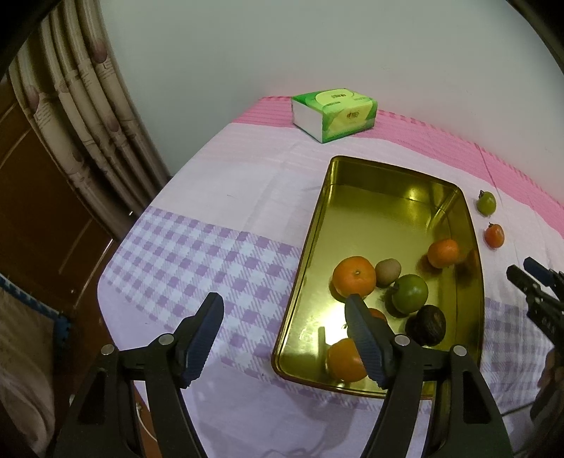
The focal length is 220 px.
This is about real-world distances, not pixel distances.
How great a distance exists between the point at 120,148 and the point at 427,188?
1045 mm

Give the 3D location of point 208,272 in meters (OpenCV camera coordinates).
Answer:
(-0.079, 0.037, 0.220)

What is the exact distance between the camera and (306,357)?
166 mm

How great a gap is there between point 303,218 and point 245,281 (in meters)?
0.096

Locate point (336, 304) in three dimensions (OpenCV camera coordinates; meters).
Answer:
(0.049, 0.060, 0.189)

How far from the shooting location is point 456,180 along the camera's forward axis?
0.872ft

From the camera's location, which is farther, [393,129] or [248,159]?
[393,129]

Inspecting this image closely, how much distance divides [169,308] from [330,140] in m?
0.338

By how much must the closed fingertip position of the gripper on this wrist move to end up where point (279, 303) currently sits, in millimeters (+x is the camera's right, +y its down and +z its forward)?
(-4, 26, 65)

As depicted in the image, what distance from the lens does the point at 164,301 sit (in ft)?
0.674

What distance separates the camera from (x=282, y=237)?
0.235 metres

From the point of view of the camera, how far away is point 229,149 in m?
0.343

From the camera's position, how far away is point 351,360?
13.5cm

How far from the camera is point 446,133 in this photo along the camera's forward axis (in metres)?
0.341

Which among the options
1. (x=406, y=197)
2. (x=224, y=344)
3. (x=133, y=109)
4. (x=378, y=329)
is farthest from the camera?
(x=133, y=109)

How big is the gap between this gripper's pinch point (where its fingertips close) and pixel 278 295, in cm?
7.2

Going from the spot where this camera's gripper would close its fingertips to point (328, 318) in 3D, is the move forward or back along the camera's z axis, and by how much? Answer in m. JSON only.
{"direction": "forward", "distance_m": 0.052}

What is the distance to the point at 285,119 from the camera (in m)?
0.388

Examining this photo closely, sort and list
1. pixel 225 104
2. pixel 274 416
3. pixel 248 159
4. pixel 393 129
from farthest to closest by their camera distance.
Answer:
1. pixel 225 104
2. pixel 393 129
3. pixel 248 159
4. pixel 274 416

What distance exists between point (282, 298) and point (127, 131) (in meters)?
0.989

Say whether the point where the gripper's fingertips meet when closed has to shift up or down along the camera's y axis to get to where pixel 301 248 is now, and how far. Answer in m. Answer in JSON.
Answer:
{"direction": "up", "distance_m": 0.024}

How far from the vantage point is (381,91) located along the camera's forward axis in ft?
1.187

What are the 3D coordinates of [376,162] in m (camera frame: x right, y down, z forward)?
(0.109, -0.089, 0.226)

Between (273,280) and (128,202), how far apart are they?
0.949 metres

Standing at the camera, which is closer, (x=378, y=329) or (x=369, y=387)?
(x=378, y=329)

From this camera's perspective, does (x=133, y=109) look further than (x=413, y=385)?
Yes

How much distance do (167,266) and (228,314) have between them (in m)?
0.100
